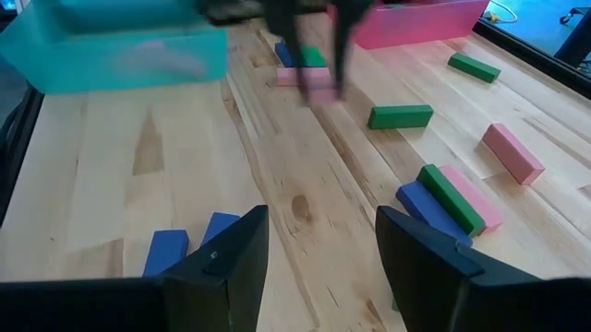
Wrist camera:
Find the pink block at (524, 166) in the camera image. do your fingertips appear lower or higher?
Lower.
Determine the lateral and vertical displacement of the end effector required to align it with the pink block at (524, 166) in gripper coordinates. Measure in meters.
Right 0.222m; down 0.054m.
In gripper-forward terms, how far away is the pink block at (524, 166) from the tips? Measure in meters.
0.197m.
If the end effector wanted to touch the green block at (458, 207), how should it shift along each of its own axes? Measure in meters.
Right 0.126m; down 0.071m; forward 0.137m.
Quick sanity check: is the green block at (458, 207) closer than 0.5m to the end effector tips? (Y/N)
Y.
